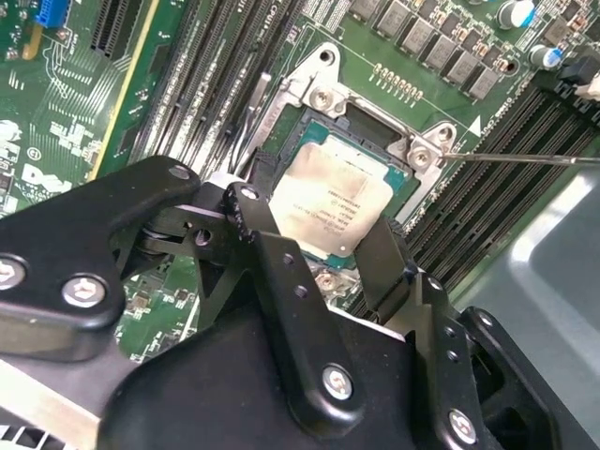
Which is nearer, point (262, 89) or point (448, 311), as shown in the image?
point (448, 311)

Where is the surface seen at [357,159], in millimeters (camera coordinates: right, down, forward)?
(23, -25, 146)

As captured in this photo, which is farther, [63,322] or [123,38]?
[123,38]

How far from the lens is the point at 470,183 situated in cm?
16.1

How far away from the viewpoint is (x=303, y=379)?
6.2 cm

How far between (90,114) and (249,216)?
0.09 metres

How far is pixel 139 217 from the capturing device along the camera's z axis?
8.5 centimetres

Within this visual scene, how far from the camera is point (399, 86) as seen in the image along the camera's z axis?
14.1cm

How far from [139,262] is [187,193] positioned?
22 mm

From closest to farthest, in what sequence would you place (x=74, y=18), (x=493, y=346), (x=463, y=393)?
(x=463, y=393) < (x=493, y=346) < (x=74, y=18)

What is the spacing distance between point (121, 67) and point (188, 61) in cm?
2.6

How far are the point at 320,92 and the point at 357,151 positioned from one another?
0.03m

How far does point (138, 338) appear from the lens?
7.78 inches

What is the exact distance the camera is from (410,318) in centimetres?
10.8

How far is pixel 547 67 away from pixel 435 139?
0.148 feet

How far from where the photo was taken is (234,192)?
4.43 inches

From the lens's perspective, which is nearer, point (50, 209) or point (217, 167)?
point (50, 209)

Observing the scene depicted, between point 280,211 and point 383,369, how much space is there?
0.09 metres

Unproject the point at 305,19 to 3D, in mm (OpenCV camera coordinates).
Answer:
(2, -71, 129)

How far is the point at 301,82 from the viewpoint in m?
0.14

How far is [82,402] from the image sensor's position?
5.5 centimetres

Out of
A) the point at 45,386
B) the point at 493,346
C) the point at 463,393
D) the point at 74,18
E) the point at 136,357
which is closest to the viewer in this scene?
the point at 45,386

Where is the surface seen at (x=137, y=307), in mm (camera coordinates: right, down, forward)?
(-82, 44, 188)
